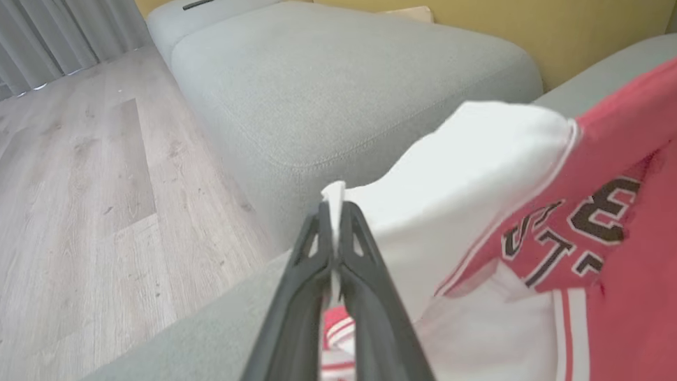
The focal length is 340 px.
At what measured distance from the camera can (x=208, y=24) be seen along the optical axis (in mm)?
1272

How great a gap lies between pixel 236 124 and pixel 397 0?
2.080ft

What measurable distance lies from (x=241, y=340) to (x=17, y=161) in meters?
2.01

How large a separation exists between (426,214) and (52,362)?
940mm

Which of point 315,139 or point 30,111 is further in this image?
point 30,111

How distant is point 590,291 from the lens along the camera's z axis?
0.21 metres

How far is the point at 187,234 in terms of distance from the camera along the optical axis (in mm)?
941

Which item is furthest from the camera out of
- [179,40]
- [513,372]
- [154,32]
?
[154,32]

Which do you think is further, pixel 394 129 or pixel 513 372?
pixel 394 129

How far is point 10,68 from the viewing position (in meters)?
2.57

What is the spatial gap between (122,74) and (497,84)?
264.9 centimetres

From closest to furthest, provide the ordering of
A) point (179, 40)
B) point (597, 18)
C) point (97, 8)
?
1. point (597, 18)
2. point (179, 40)
3. point (97, 8)

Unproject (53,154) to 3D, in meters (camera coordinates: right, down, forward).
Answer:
(-1.365, -0.174, 1.569)

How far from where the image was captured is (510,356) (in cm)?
18.9

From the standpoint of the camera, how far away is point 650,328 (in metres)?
0.18

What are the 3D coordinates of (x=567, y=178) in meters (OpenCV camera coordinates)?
(0.153, -0.008, 0.227)

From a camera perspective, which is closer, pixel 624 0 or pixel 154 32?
pixel 624 0

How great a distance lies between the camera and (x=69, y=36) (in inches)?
105.10

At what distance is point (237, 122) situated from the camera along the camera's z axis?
0.64 metres

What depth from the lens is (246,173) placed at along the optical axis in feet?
2.04

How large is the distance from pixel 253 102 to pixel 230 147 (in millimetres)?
103

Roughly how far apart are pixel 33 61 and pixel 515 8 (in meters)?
3.51

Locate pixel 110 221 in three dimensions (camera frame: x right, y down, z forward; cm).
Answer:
(-72.2, 9.7, 105.5)
